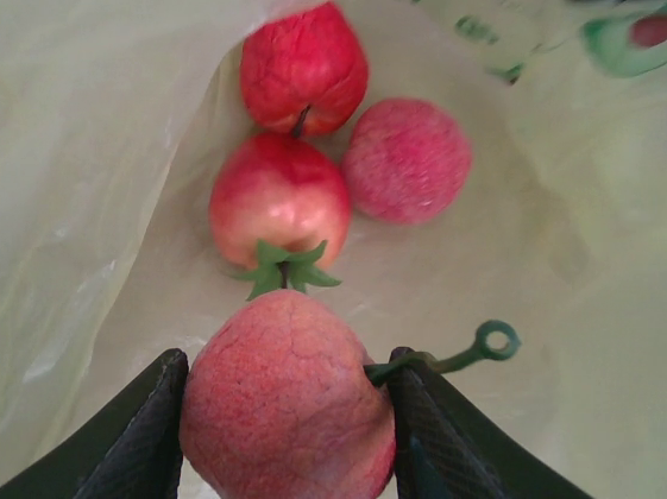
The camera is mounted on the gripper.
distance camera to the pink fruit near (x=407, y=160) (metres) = 0.193
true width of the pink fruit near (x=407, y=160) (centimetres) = 5.4
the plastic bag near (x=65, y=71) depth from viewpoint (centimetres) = 22.3
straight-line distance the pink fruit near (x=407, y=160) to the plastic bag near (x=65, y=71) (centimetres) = 16.6
